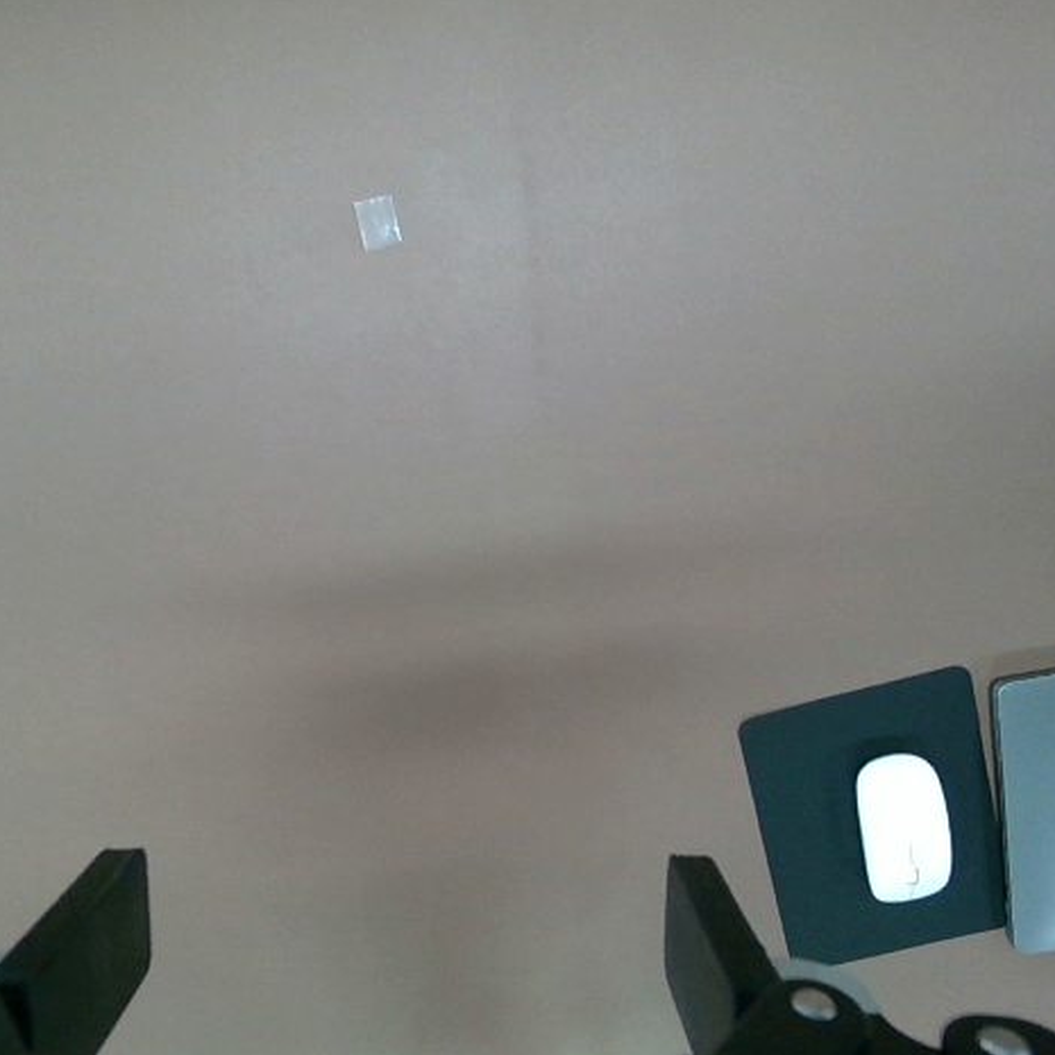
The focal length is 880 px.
- To hold on to the white mouse for as long as possible while panning, which way should the camera go, right or left?
(A) right (B) left
- (A)
- If I flick the white mouse sideways toward whichever left-or-right border of the image is farthest, does it go left or right?
(A) right (B) left
- (B)
